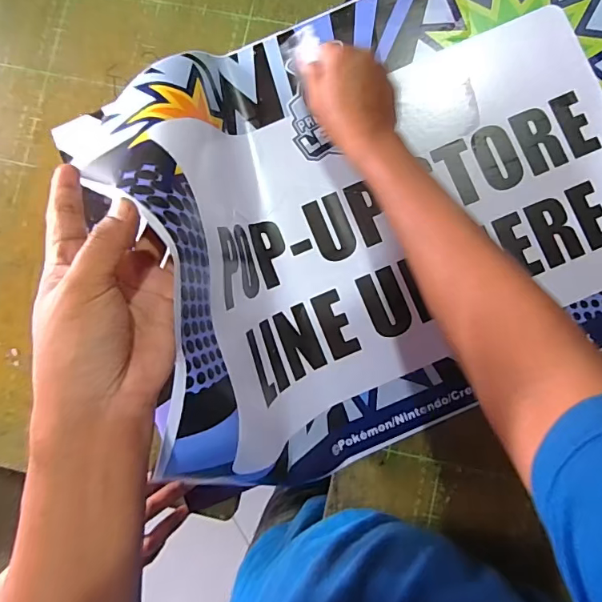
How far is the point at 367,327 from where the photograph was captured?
455mm

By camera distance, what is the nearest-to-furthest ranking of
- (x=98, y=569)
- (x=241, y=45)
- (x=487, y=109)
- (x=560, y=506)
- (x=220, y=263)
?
1. (x=560, y=506)
2. (x=98, y=569)
3. (x=220, y=263)
4. (x=487, y=109)
5. (x=241, y=45)

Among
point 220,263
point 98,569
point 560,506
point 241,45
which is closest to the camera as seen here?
point 560,506

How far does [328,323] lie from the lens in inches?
18.15

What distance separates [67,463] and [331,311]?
25.6 cm

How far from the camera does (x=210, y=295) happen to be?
34.0cm

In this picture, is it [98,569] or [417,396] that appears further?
[417,396]

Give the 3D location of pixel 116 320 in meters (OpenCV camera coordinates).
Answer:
(-0.092, 0.007, 0.250)

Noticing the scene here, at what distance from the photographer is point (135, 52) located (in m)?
0.478

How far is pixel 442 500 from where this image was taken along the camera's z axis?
1.503ft

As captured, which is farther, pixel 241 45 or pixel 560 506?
pixel 241 45

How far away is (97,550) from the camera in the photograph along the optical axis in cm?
27.8

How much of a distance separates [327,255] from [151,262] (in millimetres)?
192

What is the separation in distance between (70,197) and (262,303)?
187mm

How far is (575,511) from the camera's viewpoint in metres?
0.221

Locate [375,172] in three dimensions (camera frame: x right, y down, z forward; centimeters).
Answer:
(6.3, -10.8, 36.1)

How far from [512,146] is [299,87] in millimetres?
226

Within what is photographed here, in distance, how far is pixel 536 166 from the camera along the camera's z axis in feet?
1.350

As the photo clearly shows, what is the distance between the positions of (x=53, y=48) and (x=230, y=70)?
0.204 metres

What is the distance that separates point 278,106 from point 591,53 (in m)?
0.324

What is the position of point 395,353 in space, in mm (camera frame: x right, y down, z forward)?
(95, 49, 452)

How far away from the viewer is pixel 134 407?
27.0cm

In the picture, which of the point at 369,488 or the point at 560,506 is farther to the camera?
the point at 369,488
